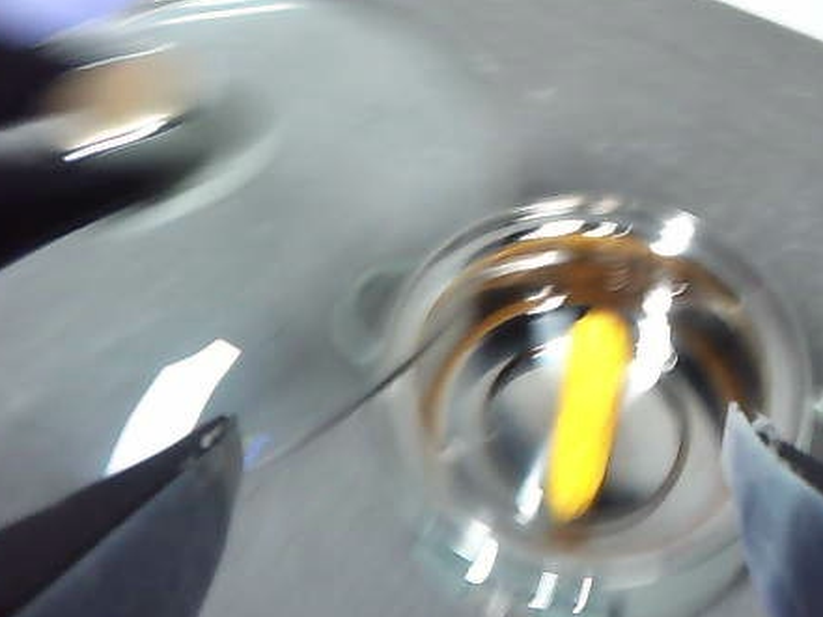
Which is nearer to us in this shot, the item at (764, 323) or the item at (318, 110)? Reply in plain English. Answer: Measured from the camera, the closer of the item at (764, 323) and the item at (318, 110) is the item at (764, 323).
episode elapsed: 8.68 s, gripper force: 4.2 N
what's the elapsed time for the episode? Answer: 8.68 s
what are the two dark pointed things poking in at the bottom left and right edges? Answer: gripper fingers
Check the length of the item at (586, 414). Reply in plain English. Answer: Tip to tip, the item at (586, 414) measures about 0.138 meters.
how wide is the item at (586, 414), more than 0.07 meters? (Y/N) Answer: N.
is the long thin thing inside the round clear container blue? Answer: No, it's yellow.
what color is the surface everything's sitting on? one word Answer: Gray
